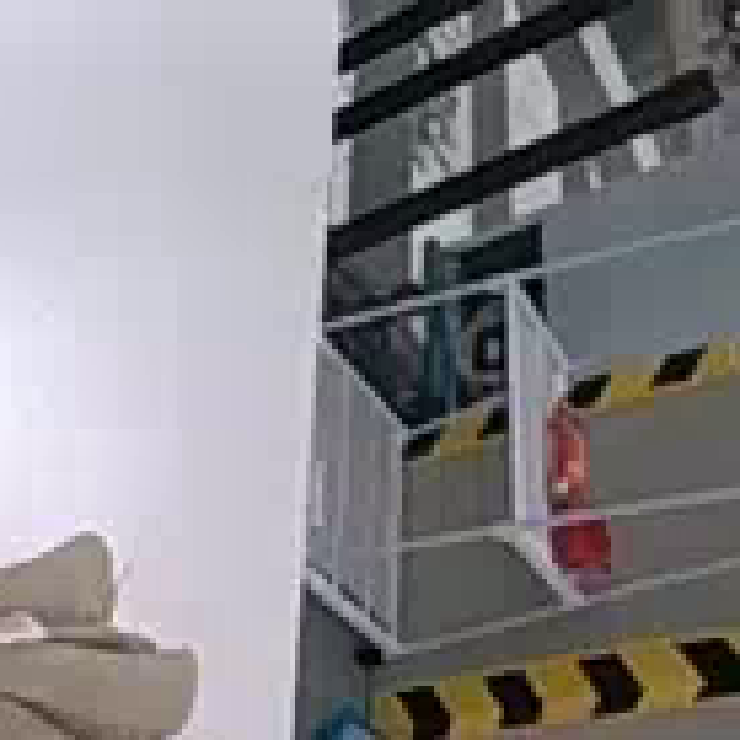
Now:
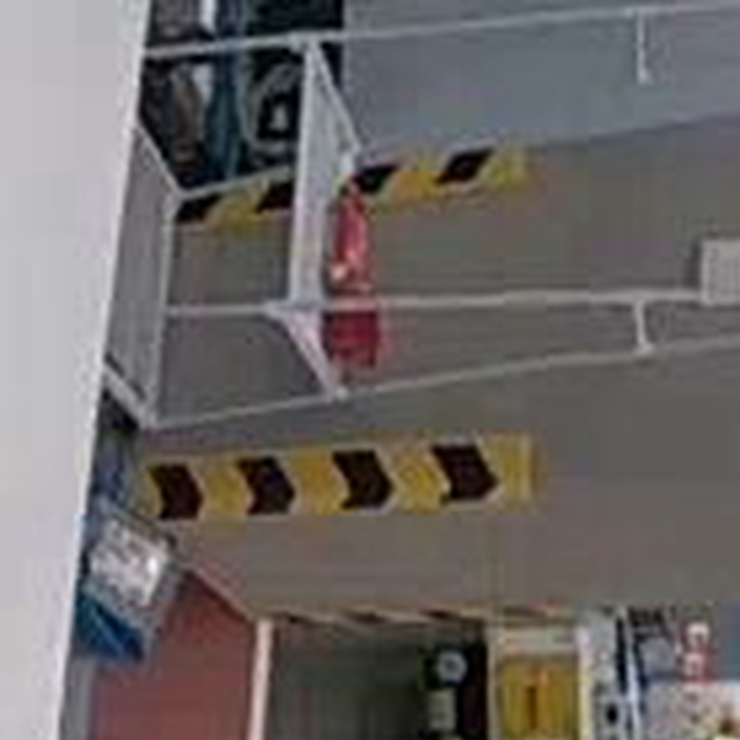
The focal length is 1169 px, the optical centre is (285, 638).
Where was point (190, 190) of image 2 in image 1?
[414, 427]
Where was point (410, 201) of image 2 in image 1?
[625, 408]
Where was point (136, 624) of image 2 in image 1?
out of view
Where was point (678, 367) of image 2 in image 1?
out of view
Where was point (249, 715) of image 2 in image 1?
out of view
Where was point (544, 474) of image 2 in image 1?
out of view
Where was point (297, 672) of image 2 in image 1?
out of view
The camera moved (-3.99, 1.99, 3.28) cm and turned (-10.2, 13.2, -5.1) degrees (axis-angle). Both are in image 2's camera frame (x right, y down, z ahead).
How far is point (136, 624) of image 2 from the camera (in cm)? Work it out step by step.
In image 1: out of view, so can't triangulate
Estimated depth ≈ 213.3 cm
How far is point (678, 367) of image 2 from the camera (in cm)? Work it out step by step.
In image 1: out of view, so can't triangulate
Estimated depth ≈ 200.6 cm
